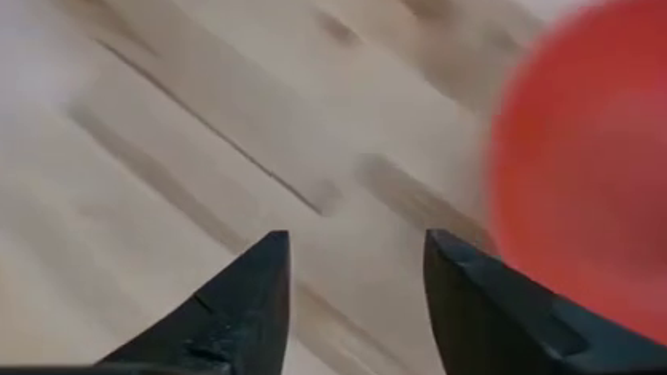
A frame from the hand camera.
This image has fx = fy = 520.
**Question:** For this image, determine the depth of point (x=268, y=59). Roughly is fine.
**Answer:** About 28 centimeters.

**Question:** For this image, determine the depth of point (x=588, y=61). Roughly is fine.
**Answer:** About 21 centimeters.

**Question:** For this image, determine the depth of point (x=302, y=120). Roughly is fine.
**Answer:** About 28 centimeters.

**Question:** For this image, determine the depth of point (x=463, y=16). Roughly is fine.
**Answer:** About 27 centimeters.

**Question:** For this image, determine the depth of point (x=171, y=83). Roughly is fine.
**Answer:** About 29 centimeters.

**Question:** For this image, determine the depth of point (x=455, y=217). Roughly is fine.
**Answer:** About 26 centimeters.

